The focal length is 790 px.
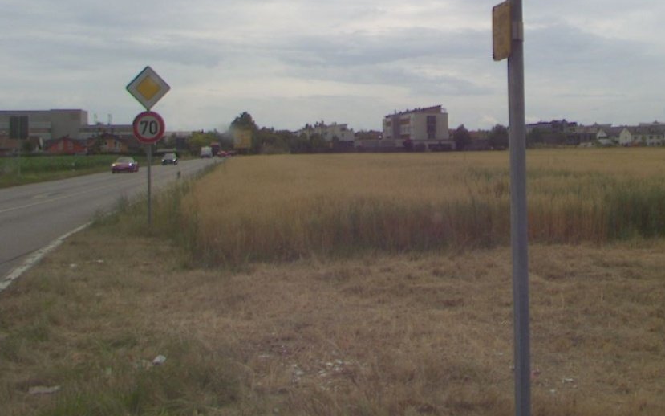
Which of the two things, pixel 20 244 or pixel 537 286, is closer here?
pixel 537 286

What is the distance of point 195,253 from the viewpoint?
42.3ft

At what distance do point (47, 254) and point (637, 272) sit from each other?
8431 mm

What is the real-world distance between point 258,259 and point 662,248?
20.2 feet

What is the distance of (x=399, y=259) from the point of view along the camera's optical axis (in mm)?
11195

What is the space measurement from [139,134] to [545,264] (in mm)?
8309

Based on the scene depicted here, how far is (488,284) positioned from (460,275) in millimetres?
672

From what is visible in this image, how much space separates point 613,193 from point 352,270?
5997mm

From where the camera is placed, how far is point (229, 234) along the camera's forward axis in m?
12.4

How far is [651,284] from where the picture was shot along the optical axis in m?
9.11

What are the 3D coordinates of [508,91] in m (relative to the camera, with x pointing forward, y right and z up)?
(2.80, 0.65, 0.41)

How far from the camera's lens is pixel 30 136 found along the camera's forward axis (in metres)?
56.1

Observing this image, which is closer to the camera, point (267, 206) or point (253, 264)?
point (253, 264)

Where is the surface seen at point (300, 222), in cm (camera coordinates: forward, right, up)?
(1273, -49, -21)

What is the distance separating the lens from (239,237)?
11920 mm

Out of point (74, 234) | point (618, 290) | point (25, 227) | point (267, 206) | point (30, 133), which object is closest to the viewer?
point (618, 290)

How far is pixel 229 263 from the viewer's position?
39.1ft

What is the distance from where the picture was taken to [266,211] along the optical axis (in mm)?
13342

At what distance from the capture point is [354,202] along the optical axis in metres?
13.2

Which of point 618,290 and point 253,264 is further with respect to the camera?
point 253,264

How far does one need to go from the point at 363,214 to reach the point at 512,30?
1001cm

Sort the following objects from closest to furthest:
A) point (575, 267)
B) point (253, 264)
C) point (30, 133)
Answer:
point (575, 267) < point (253, 264) < point (30, 133)

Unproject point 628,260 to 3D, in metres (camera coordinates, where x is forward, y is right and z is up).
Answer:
(10.58, 4.09, -0.70)
